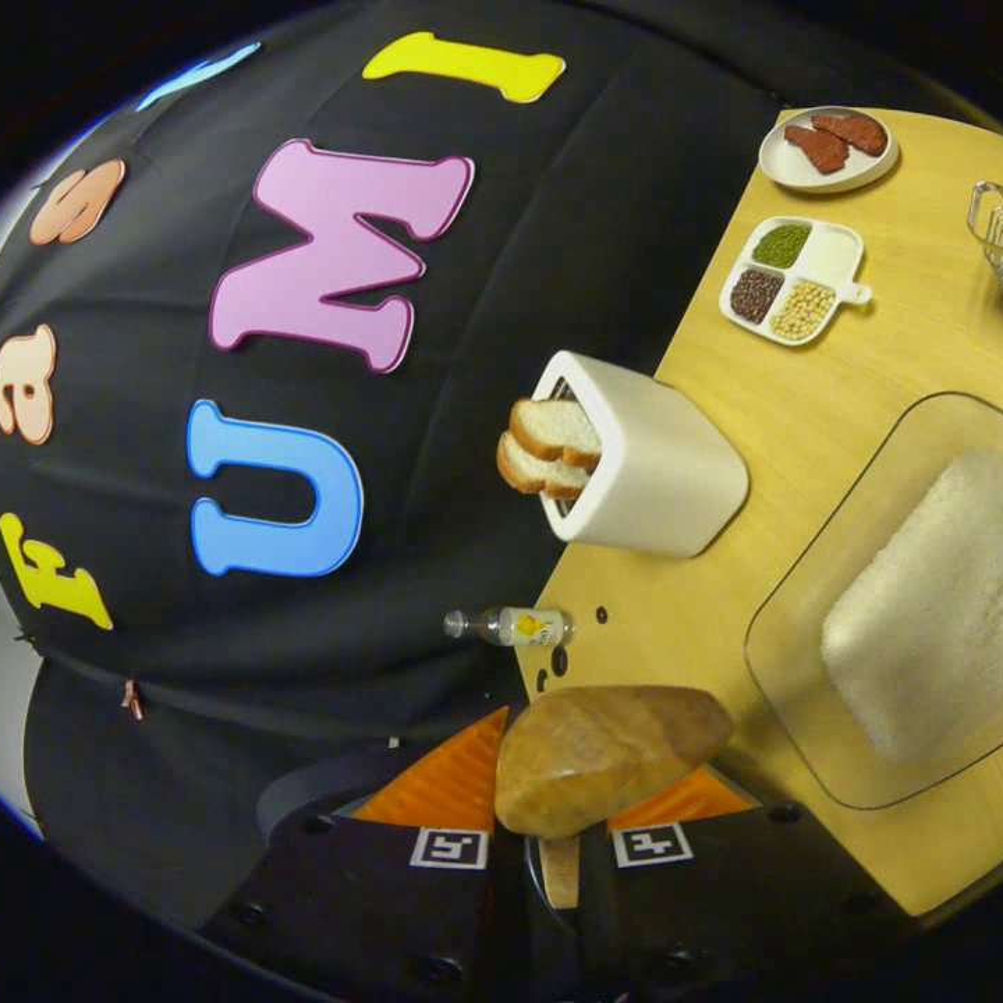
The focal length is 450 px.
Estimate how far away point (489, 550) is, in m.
0.726
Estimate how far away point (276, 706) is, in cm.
76.5
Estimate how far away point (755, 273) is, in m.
0.376
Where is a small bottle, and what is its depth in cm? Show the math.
Location: (513, 624)
Edges: (443, 626), (573, 626)
Apparent size = 573 - 443 = 130 px
Real size ≈ 18.3 cm
Distance = focal length × real size / apparent size = 450 × 18.3 / 130 = 63.3 cm
